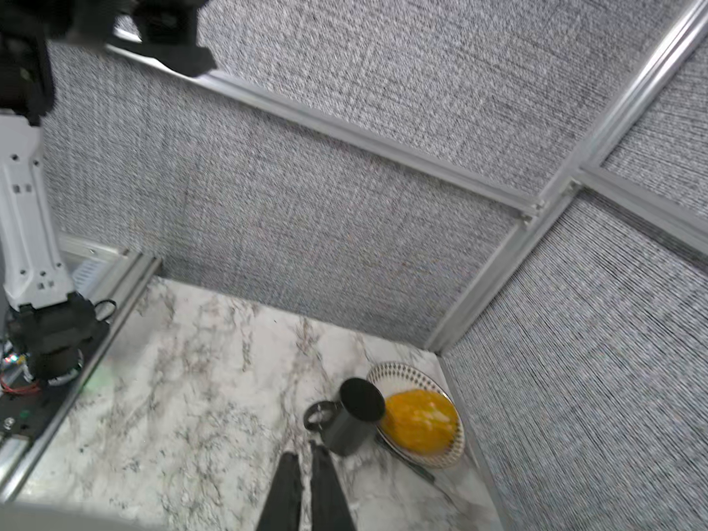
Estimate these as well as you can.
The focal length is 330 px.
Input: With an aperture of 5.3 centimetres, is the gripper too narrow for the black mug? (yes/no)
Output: Yes.
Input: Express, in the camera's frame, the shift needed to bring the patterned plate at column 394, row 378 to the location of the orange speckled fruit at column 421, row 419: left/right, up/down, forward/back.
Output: Right by 1.8 centimetres / down by 3.9 centimetres / back by 11.0 centimetres.
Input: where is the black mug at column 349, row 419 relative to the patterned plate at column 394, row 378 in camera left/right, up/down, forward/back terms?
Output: Left by 12.0 centimetres / down by 1.1 centimetres / back by 18.5 centimetres.
